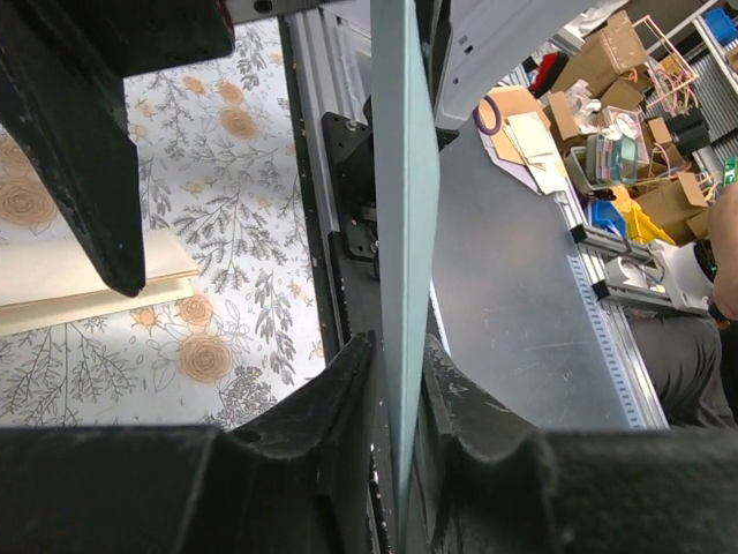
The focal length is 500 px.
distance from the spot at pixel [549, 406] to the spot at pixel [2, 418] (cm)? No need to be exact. 55 cm
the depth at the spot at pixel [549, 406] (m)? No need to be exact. 0.61 m
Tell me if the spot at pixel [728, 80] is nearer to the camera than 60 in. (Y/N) N
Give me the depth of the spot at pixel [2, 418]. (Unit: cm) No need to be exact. 31 cm
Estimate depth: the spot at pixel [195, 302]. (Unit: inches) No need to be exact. 16 in
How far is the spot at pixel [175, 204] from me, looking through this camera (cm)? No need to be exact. 44 cm
